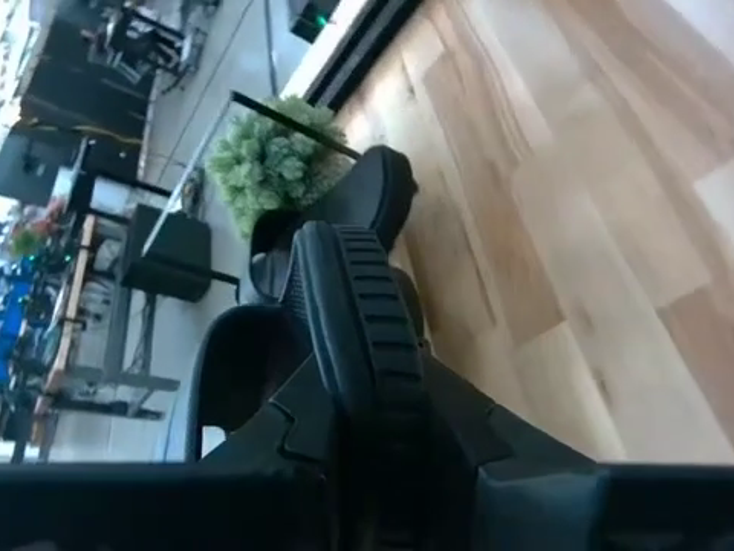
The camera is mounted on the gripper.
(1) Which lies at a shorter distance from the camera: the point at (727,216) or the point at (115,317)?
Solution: The point at (727,216).
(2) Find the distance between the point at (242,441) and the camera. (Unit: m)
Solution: Approximately 0.062 meters.
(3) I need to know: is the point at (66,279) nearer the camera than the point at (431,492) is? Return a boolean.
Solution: False
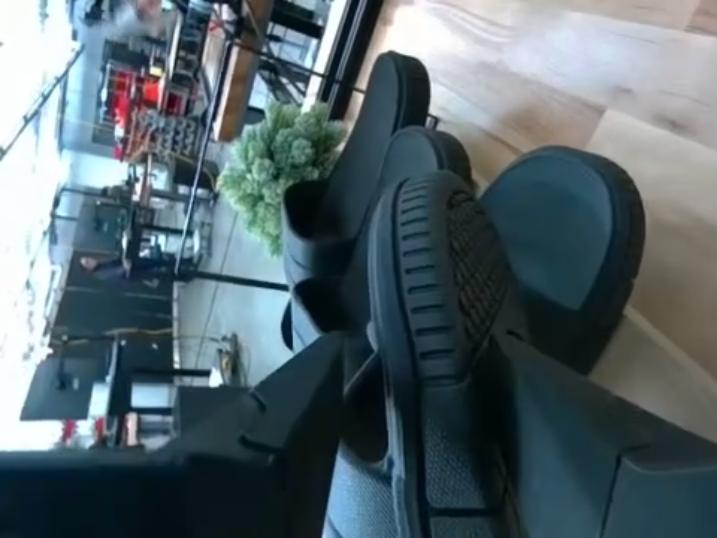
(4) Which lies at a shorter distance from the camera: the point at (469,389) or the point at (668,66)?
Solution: The point at (469,389).
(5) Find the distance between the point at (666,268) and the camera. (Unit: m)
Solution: Approximately 0.220 meters.
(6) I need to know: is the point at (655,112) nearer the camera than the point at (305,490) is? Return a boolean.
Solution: False
